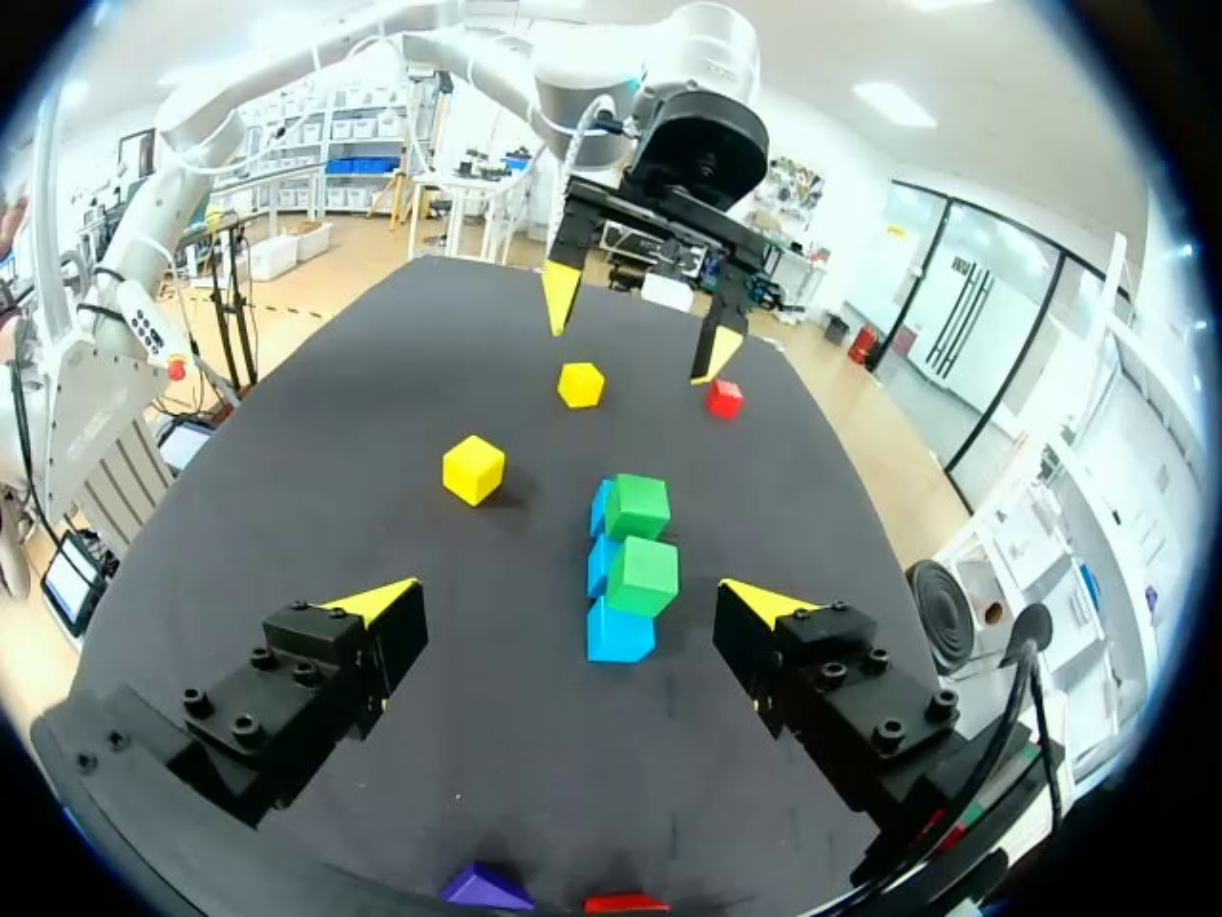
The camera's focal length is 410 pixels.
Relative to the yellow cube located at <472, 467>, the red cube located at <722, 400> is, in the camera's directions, 226 mm to the right, 63 mm up and 174 mm forward.
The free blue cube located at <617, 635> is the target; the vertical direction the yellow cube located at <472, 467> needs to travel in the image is down.
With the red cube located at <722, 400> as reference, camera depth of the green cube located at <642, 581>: closer.
